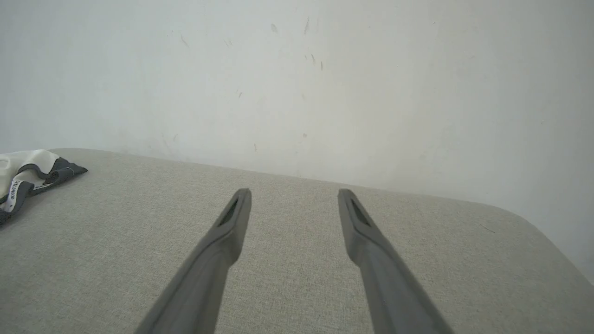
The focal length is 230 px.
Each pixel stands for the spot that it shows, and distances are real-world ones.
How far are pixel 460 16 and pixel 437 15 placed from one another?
0.118ft

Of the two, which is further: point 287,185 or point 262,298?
point 287,185

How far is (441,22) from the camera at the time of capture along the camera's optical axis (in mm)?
369

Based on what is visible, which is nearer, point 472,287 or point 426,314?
point 426,314

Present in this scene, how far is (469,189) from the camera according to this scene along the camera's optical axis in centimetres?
50.8

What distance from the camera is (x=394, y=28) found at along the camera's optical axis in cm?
38.9

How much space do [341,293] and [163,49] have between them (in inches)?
22.84

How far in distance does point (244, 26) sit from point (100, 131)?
554mm

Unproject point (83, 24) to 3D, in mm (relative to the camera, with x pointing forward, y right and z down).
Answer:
(506, -492, -331)

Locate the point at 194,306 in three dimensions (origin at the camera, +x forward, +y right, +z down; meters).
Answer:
(0.061, -0.027, 0.038)

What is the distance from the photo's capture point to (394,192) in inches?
16.47

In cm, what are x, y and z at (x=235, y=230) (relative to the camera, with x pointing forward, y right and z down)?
(8.6, -2.2, 2.4)

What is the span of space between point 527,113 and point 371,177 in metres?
0.316

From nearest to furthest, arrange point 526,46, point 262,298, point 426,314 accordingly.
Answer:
point 426,314 < point 262,298 < point 526,46

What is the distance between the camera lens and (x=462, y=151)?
470 millimetres

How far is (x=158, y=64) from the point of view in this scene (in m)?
0.518

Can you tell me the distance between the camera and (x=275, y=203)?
1.176ft

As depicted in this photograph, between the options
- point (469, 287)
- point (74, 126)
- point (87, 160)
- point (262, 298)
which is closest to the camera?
point (262, 298)

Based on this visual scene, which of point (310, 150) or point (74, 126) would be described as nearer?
point (310, 150)

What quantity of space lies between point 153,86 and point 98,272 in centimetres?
46.1

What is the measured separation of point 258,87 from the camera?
49.5 centimetres

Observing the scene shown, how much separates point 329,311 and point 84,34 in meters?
0.759

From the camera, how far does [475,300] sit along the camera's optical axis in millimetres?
235
